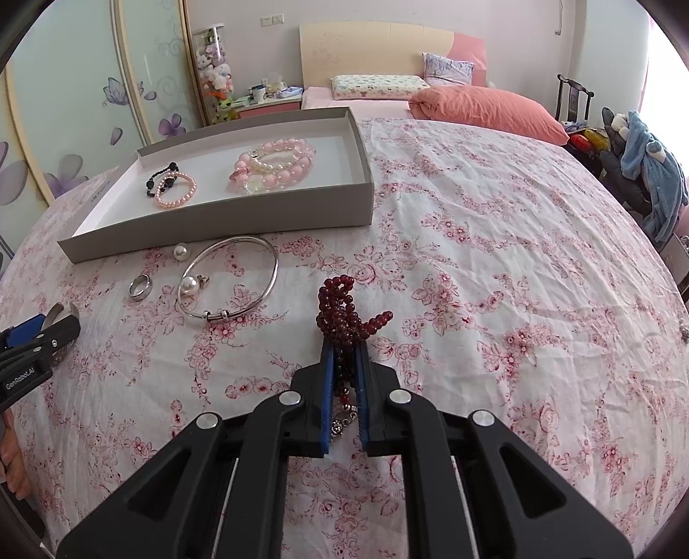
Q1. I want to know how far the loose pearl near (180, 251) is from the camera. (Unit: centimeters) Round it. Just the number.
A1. 17

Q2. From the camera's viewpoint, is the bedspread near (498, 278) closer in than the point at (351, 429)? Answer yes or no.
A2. no

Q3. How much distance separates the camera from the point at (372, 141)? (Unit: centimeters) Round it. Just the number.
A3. 29

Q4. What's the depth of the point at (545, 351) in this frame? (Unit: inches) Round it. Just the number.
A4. 5

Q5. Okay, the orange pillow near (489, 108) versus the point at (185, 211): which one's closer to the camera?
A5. point at (185, 211)

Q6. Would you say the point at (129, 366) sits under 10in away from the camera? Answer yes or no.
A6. yes

